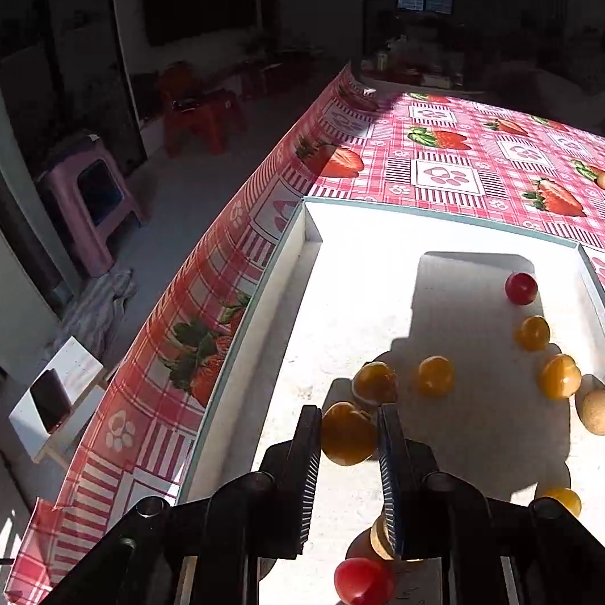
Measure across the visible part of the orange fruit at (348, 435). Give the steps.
Physical size ≈ 2.2 cm
Endpoints: (348, 402), (348, 465)
Size in the image = 465 − 402 = 63 px
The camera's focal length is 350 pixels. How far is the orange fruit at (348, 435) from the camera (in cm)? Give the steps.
Depth = focal length × physical size ÷ size in the image = 350 × 2.2 ÷ 63 = 12.2 cm
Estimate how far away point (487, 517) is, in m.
0.065
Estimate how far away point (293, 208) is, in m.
0.270
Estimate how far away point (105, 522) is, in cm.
10.2
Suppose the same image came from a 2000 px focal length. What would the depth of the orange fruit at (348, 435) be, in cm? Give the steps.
Depth = focal length × physical size ÷ size in the image = 2000 × 2.2 ÷ 63 = 69.8 cm
